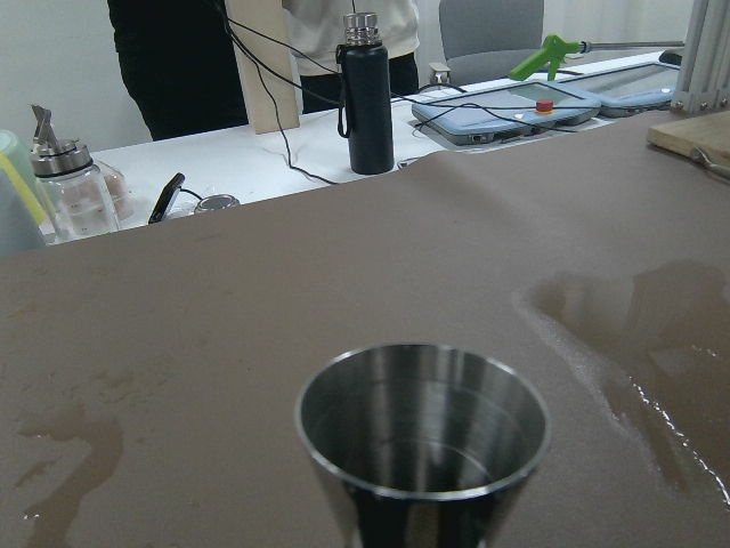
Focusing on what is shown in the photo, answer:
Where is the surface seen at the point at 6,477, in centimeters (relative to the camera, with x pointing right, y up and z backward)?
(-17.3, -9.7, -25.4)

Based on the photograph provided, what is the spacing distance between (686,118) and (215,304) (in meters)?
0.57

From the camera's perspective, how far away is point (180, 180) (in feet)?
2.36

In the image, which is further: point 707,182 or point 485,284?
point 707,182

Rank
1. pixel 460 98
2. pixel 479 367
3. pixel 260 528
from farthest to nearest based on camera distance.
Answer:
pixel 460 98 → pixel 260 528 → pixel 479 367

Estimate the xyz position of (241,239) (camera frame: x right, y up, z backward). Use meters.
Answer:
(-0.106, 0.032, -0.452)

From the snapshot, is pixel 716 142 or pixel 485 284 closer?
pixel 485 284

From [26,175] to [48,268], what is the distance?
0.694 ft

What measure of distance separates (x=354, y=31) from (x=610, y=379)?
62.9 cm

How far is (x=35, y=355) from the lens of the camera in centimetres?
33.5

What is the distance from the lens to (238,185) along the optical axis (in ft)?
2.78

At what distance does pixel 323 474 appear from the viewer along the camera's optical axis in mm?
154

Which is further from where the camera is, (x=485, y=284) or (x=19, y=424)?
(x=485, y=284)

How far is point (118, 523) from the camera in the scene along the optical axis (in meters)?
0.23

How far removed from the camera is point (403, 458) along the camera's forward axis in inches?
7.89

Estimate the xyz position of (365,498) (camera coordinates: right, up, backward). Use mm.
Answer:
(0, -59, -143)

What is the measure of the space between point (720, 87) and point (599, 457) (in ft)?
1.89

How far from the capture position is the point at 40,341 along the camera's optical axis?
0.35m

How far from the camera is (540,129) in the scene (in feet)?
3.03

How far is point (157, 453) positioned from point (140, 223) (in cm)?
56.5

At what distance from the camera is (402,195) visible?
1.643ft

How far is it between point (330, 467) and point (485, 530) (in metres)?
0.05

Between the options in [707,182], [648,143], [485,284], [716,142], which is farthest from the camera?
[648,143]
